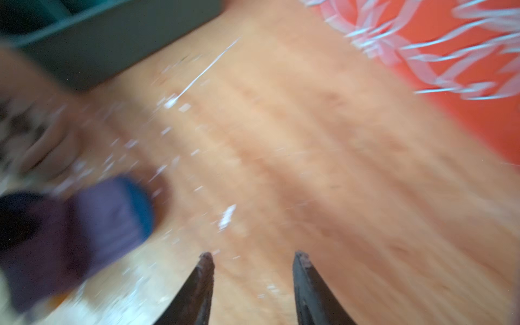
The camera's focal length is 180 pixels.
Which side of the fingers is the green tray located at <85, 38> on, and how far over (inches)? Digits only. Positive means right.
-7.4
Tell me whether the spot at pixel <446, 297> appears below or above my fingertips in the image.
below
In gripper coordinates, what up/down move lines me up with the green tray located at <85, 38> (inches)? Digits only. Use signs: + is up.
4.2
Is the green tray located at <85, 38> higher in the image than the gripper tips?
yes
